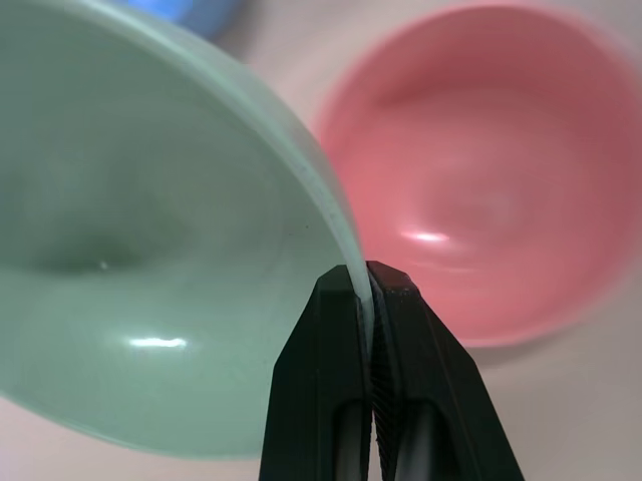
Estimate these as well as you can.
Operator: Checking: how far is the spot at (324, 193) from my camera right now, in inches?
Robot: 3 inches.
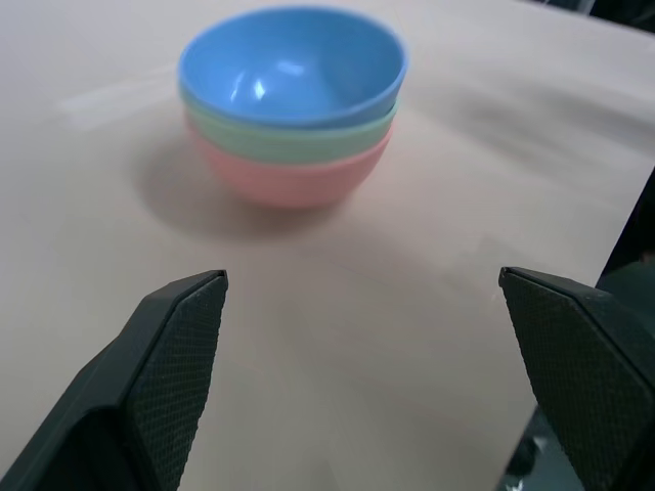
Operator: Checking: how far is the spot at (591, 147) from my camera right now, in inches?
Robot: 13 inches.
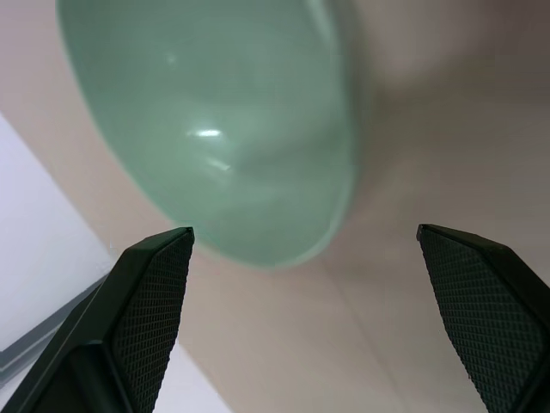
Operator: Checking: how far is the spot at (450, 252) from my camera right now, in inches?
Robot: 3 inches.
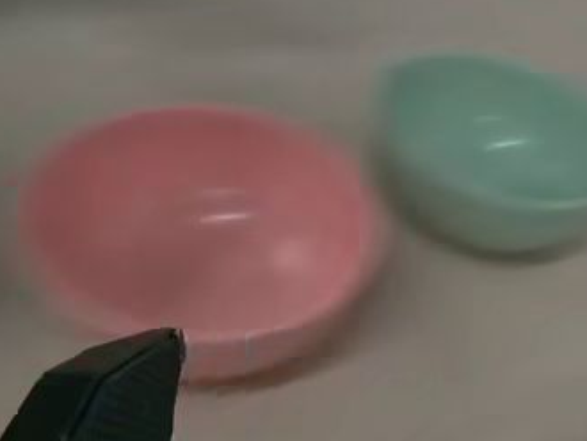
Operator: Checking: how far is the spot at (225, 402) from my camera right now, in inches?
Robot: 10 inches.
